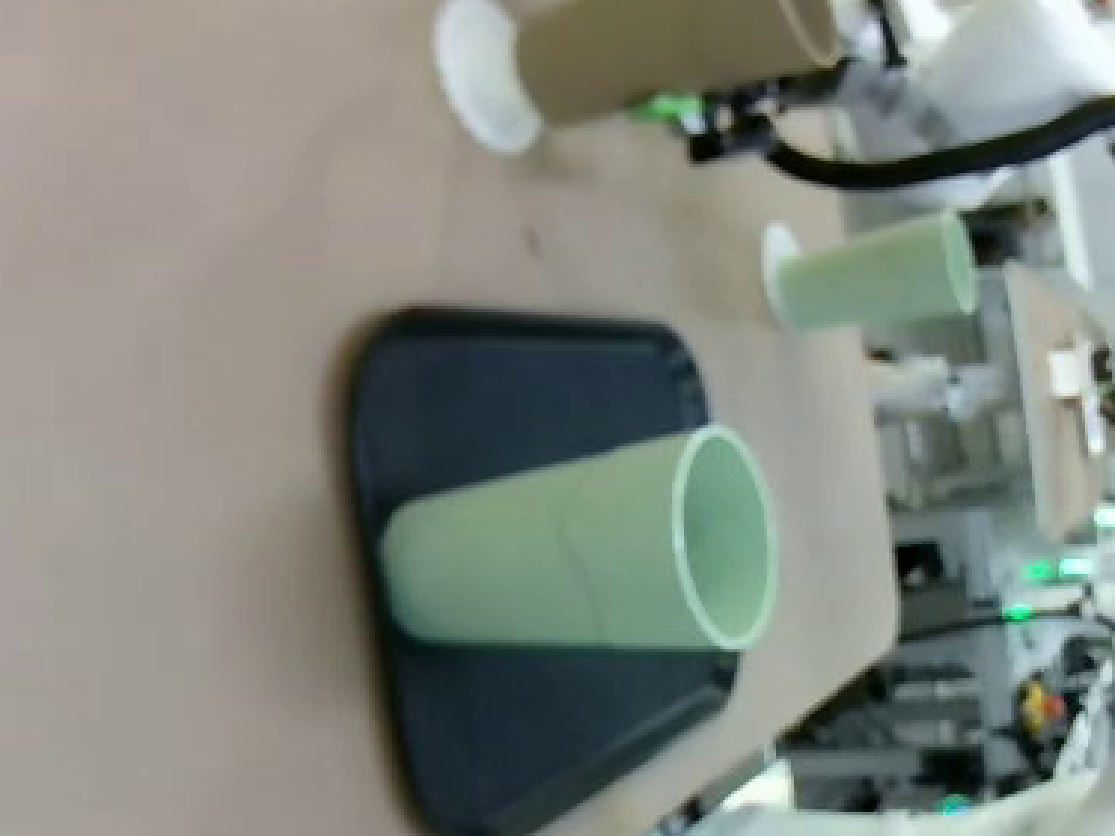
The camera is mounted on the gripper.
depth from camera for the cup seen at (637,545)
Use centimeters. Approximately 39.0 centimeters.
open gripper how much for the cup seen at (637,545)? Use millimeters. My estimate is 73 millimeters.
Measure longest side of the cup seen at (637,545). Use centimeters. About 17.2 centimeters, I think.
